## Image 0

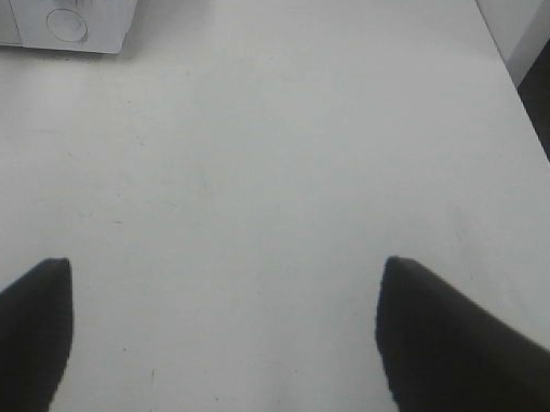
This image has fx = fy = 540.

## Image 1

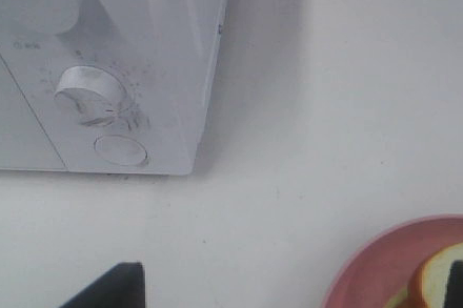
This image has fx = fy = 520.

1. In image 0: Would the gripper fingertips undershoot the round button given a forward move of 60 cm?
No.
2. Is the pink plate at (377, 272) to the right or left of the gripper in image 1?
right
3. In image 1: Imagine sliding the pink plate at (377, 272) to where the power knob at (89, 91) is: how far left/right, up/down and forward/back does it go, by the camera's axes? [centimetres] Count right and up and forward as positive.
-17.1, 11.4, -5.3
